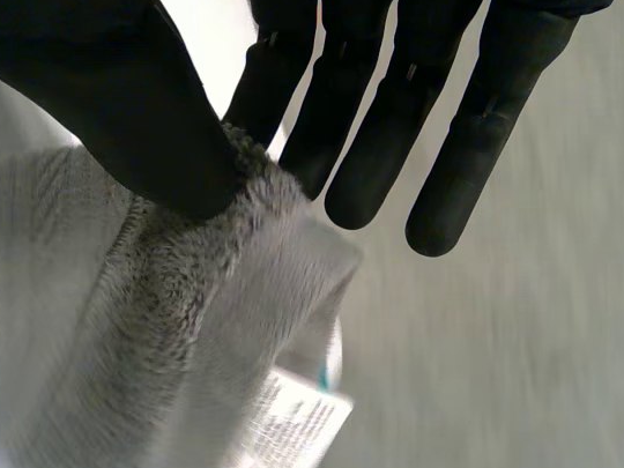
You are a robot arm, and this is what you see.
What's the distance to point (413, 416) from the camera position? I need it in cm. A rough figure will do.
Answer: It's roughly 65cm from the lens.
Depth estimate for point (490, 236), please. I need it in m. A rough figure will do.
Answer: Around 0.58m.
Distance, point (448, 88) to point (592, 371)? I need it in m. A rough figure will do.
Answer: I'd say 0.39m.
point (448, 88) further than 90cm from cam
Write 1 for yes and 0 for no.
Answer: 0
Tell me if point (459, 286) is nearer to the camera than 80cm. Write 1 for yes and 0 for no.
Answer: 1
